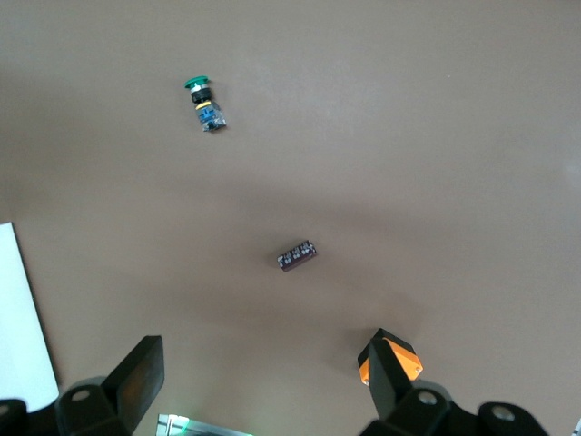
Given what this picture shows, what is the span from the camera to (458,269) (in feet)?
1.962

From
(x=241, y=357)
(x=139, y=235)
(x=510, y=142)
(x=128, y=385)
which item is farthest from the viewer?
(x=241, y=357)

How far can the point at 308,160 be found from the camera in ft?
1.871

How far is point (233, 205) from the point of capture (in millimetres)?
594

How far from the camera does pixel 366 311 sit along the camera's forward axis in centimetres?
62.4

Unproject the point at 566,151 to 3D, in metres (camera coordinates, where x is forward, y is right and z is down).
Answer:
(0.546, 0.429, -0.107)

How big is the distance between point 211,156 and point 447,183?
387 mm

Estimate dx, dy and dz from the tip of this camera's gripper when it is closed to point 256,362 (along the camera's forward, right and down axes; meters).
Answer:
(0.496, -0.058, 0.210)

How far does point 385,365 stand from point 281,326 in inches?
21.19

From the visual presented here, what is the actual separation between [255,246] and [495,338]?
1.502 feet

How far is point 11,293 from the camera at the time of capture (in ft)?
1.983

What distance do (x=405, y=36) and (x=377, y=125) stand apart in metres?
0.134

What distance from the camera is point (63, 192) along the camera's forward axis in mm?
605

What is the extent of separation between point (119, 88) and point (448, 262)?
0.614 meters

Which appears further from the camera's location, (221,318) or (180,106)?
(221,318)

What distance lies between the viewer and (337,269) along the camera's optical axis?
610 mm

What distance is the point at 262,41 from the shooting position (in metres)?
0.533

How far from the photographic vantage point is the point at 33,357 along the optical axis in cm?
63.8

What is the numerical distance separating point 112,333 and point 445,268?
62.3 cm

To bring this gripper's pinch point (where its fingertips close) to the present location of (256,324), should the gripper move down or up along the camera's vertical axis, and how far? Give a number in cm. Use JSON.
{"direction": "down", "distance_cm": 13.3}

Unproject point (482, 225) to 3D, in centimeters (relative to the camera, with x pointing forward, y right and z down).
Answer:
(57.9, 31.4, 1.0)

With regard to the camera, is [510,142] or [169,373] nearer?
[510,142]

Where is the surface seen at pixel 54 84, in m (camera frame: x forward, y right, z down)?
(0.564, -0.386, -0.220)

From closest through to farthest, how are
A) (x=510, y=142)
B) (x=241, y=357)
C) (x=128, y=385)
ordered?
1. (x=128, y=385)
2. (x=510, y=142)
3. (x=241, y=357)

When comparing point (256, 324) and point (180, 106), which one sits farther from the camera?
point (256, 324)

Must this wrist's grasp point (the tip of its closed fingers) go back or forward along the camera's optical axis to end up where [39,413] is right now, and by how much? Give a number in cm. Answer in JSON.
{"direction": "back", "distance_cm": 6.0}

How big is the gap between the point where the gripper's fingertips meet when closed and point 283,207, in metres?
0.433
